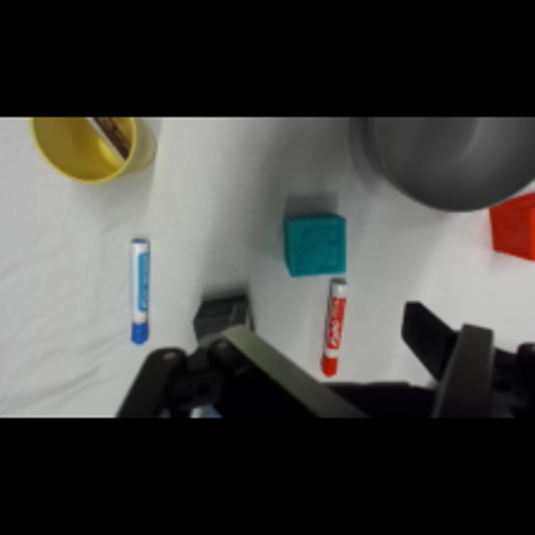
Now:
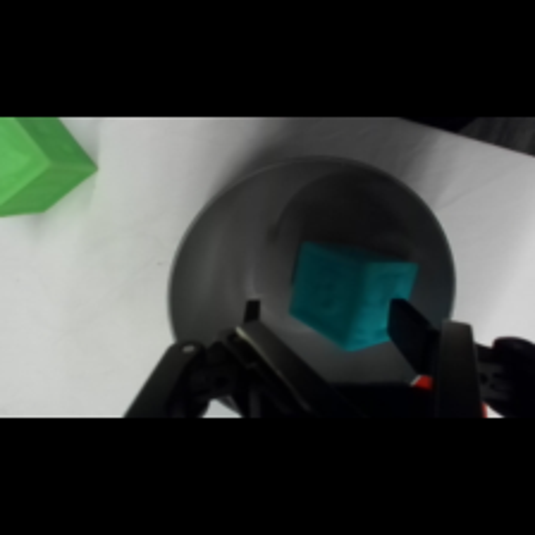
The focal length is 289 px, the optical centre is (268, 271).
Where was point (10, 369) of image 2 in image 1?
[202, 203]
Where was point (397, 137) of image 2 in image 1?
out of view
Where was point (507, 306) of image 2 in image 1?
out of view
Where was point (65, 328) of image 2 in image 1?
[248, 167]
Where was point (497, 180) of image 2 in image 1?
out of view
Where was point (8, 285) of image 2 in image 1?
[209, 129]
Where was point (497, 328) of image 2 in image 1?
out of view
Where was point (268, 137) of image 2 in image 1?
out of view
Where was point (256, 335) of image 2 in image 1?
on the gripper
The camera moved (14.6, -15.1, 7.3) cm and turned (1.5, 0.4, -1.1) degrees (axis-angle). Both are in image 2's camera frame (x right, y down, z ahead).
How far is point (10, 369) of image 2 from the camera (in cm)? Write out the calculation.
In image 1: (202, 203)
Lens distortion: small
Without the rotation = (202, 203) rotated by (-1.5, -0.4, 1.1) degrees = (202, 210)
Parallax in x = 202 - 10 = 192 px
Pixels from centre = 202 - 268 = -66 px
Depth = (focal length · move right - pixels from centre · move ahead) / parallax = (289 · 14.6 - (-66) · 7.3) / 192 = (4219.4 - (-481.8)) / 192 = 4701.2 / 192 = 24.5 cm
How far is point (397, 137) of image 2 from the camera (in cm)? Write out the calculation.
In image 1: out of view, so can't triangulate
Estimated depth ≈ 21.3 cm
